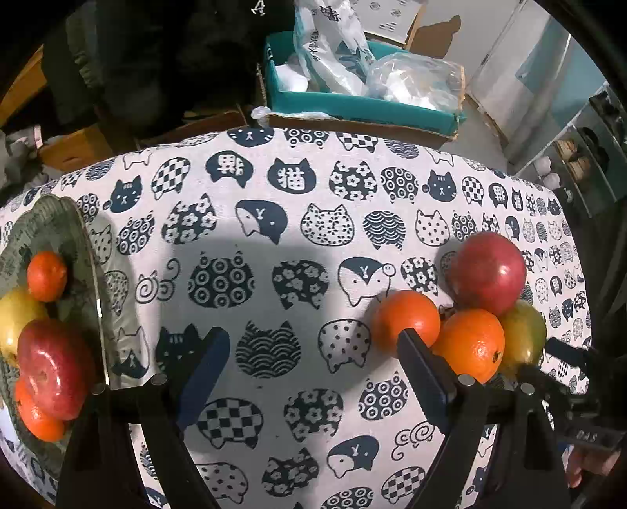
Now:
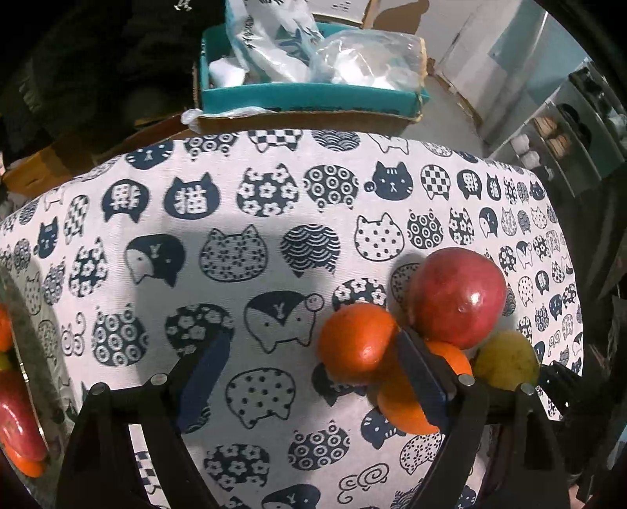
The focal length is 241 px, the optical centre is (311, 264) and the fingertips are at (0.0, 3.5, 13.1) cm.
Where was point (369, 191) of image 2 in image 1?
[425, 192]
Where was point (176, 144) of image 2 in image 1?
[276, 131]
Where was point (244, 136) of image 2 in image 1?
[334, 135]
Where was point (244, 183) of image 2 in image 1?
[334, 172]
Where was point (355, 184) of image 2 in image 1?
[416, 185]
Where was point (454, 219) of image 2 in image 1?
[486, 222]
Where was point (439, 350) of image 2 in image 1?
[478, 313]
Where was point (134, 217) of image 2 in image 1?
[240, 183]
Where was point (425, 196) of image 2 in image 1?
[465, 201]
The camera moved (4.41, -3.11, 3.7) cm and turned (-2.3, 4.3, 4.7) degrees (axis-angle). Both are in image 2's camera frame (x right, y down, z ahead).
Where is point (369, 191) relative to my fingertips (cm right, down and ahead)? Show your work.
Match in image 1: (425, 192)
Lens distortion: too large to triangulate
Estimated depth ≈ 17.6 cm
Right of the camera ≈ 4.5 cm
Down from the camera ≈ -5.6 cm
Offset = (right, down, depth) - fingertips = (4.5, -5.6, 17.6) - (0.0, 3.5, 13.1) = (4.5, -9.1, 4.5) cm
Is that point where the fingertips would close? no
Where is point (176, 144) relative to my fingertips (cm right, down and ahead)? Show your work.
Match in image 1: (276, 131)
Lens distortion: too large to triangulate
Estimated depth ≈ 13.8 cm
Right of the camera ≈ -9.8 cm
Down from the camera ≈ -8.7 cm
Offset = (right, down, depth) - fingertips = (-9.8, -8.7, 13.8) - (0.0, 3.5, 13.1) = (-9.8, -12.2, 0.7) cm
Is that point where the fingertips would close? no
